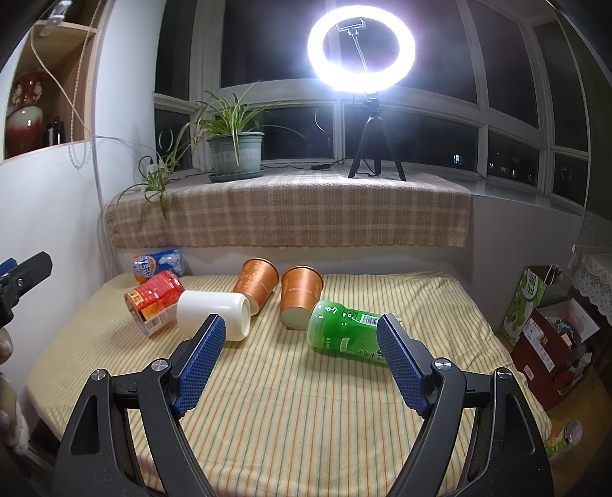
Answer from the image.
Hey, quick question: would the orange cup located at [302, 283] be too wide for the gripper if the fingers open to 0.1 m? Reply YES or NO.
Answer:
NO
The striped cloth located at [285, 418] is the goal; which way does the orange cup located at [302, 283] move relative to the camera: farther or closer?
Answer:
Closer
Judging by the image, which way, down or up, should the green bottle located at [336, 328] go to reach the striped cloth located at [285, 418]?
Answer:
Down
To get to the orange cup located at [302, 283], what vertical direction in the photo does the striped cloth located at [285, 418] need to move in?
Answer:
Up
